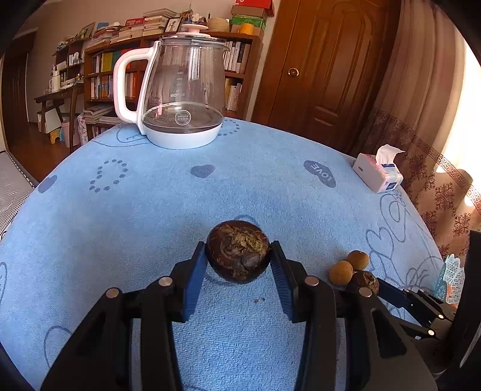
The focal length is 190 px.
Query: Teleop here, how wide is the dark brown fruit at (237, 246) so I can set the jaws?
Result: 0.039 m
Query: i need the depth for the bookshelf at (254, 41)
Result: 0.754 m
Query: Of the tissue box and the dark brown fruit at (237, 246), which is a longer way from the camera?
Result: the tissue box
